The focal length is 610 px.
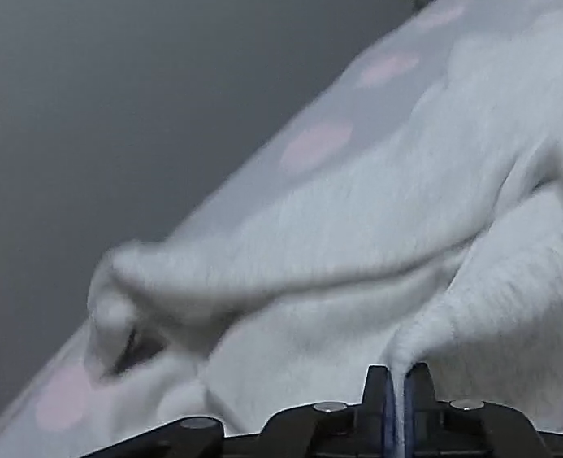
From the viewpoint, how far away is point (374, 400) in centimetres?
11.6

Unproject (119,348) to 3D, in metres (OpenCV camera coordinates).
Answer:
(-0.108, 0.076, 0.383)

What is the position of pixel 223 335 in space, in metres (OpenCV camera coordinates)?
(-0.034, 0.060, 0.344)

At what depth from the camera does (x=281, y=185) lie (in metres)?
0.53

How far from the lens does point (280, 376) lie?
0.30 meters

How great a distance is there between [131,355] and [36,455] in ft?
0.35

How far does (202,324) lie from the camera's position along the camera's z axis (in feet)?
1.16

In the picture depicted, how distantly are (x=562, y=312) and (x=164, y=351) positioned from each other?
10.53 inches

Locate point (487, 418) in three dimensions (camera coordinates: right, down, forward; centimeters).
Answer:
(3.5, 3.3, 9.7)

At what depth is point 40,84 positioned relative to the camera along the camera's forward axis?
101.9 centimetres

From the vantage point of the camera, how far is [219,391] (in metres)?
0.31

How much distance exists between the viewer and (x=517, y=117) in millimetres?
397

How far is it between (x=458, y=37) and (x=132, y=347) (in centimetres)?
48.7

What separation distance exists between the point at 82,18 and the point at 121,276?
0.84m

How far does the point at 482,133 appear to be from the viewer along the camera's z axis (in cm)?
39.9

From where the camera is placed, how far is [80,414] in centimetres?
39.2
